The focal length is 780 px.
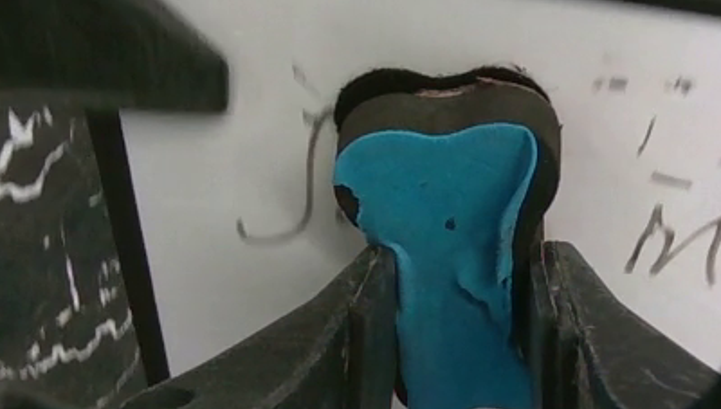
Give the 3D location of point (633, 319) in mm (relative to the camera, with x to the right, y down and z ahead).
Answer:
(35, 15, 97)

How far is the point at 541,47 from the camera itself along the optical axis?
0.124m

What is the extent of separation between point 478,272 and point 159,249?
0.229ft

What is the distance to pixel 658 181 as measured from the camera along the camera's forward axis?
0.453 feet

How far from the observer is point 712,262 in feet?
0.489

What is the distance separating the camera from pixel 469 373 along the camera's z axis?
144 millimetres

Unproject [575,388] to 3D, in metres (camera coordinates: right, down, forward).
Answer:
(0.021, 0.018, 0.076)

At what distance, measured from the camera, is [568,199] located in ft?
0.465

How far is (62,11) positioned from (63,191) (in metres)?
0.197

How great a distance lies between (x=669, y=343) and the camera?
0.088m

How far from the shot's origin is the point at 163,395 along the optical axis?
0.081m

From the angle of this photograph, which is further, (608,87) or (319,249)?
(319,249)

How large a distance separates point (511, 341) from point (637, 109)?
47 millimetres

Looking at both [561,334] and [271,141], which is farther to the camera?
[271,141]

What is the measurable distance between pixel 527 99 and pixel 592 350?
0.048 metres

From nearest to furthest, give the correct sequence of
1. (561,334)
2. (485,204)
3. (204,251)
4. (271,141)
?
(561,334)
(485,204)
(271,141)
(204,251)

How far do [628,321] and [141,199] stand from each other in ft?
0.324

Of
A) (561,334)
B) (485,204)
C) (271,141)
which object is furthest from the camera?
(271,141)

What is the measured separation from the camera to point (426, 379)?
0.476 feet

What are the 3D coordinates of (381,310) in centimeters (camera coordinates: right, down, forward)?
(0.4, 1.6, 11.9)

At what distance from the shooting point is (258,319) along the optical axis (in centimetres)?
17.9

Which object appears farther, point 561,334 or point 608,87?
point 608,87

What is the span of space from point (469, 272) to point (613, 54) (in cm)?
4.4
